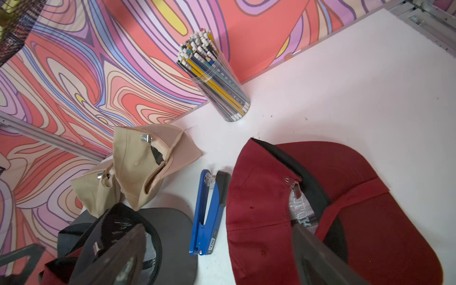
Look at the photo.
Prompt: What move in the plane perpendicular to the gripper's axis makes the tool tip face the pencil jar at pixel 201,59 head-on?
A: right: 37 millimeters; up: 83 millimeters B: left: 37 millimeters; down: 83 millimeters C: left: 37 millimeters; up: 83 millimeters D: right: 37 millimeters; down: 83 millimeters
Response: C

Prompt: How far across, left or right, is the red strap at pixel 371,188 from the jaws?
A: right: 206 millimeters B: left: 206 millimeters
Response: A

Prompt: In the direction the gripper is pointing, how far off is the blue stapler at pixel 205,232?
A: 251 millimeters B: 137 millimeters C: 75 millimeters D: 41 millimeters
Response: B

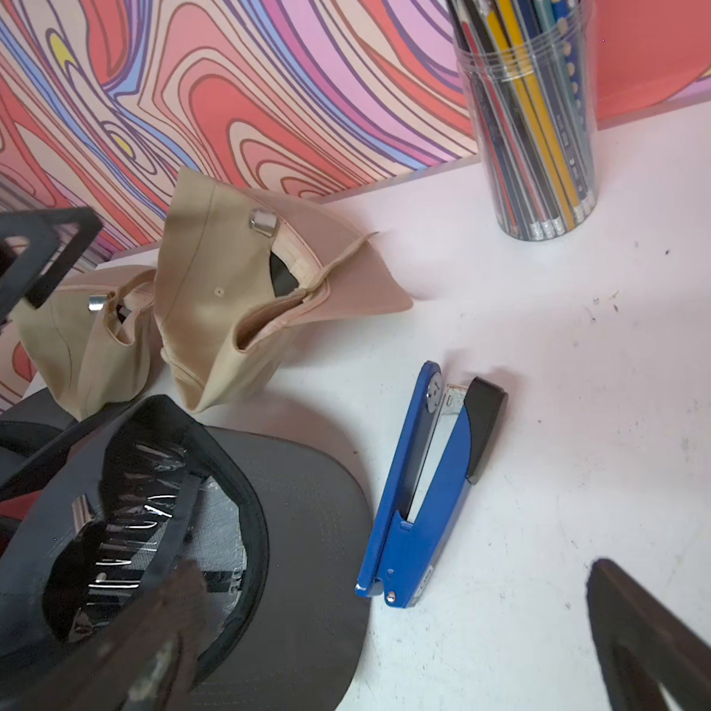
Prompt: How far across, left or right, is the cap at pixel 266,265 from the jaws?
A: left: 125 millimeters B: right: 125 millimeters
Response: A

Prompt: In the direction the gripper is pointing, how far off is the cap at pixel 266,265?
A: 641 millimeters B: 298 millimeters C: 139 millimeters D: 1377 millimeters
Response: B

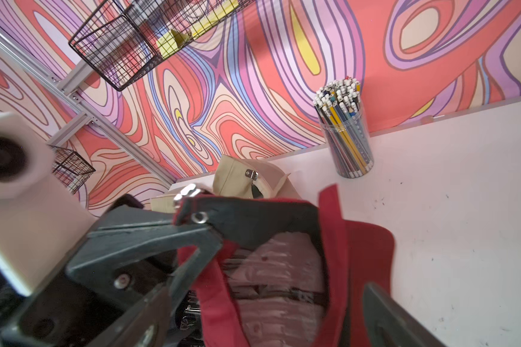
Prompt: How far across, left or right, is the pencil jar from the jaws?
A: right: 142 millimeters B: left: 142 millimeters
Response: A

Prompt: In the direction the gripper is pointing, how far off is the pencil jar?
A: 169 millimeters B: 318 millimeters
Response: B

